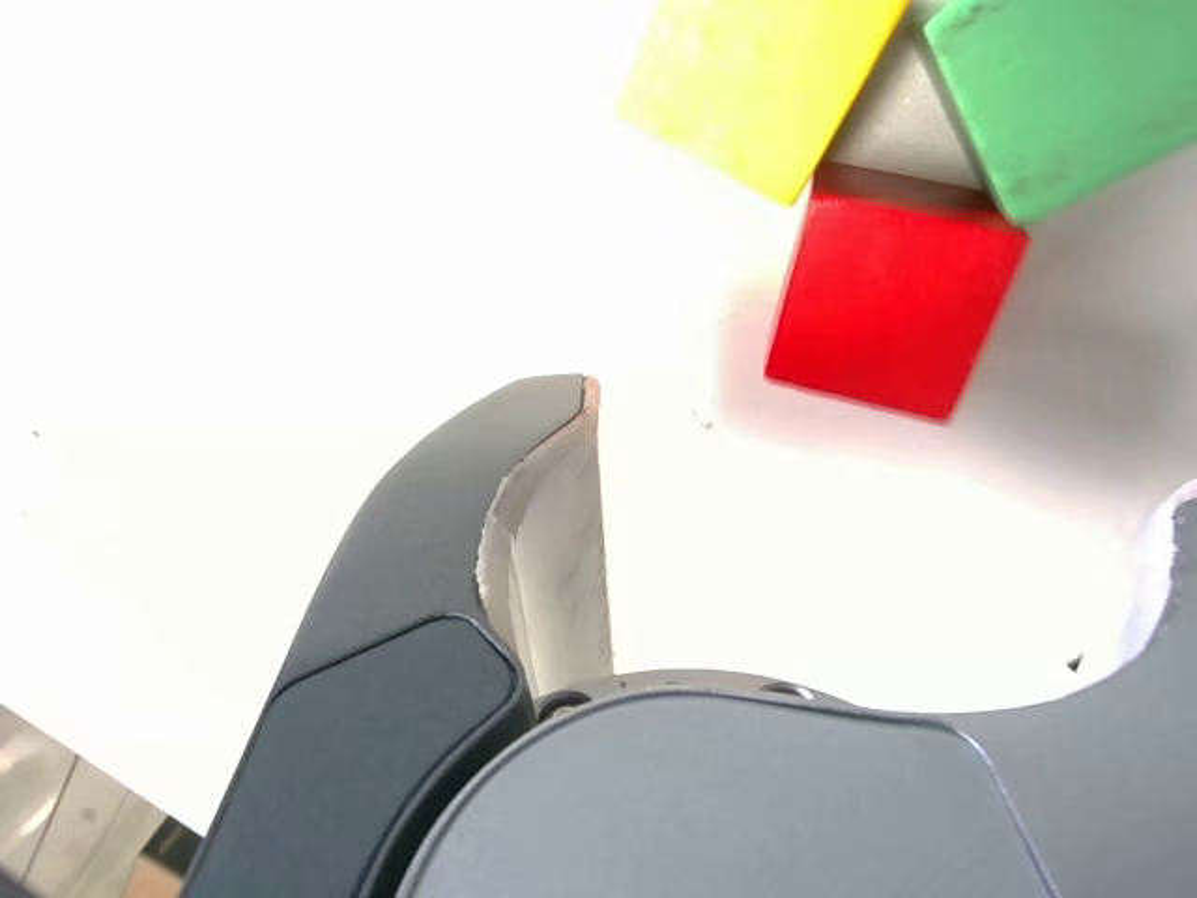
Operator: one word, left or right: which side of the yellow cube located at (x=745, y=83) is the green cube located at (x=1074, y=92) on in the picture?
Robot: right
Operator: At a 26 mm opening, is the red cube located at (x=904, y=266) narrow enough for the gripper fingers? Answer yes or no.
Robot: No
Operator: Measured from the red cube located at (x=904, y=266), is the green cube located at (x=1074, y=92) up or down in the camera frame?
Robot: up
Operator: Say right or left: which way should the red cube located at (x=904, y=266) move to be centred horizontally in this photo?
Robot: left
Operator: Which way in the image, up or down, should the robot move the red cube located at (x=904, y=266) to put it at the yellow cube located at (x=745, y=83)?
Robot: up
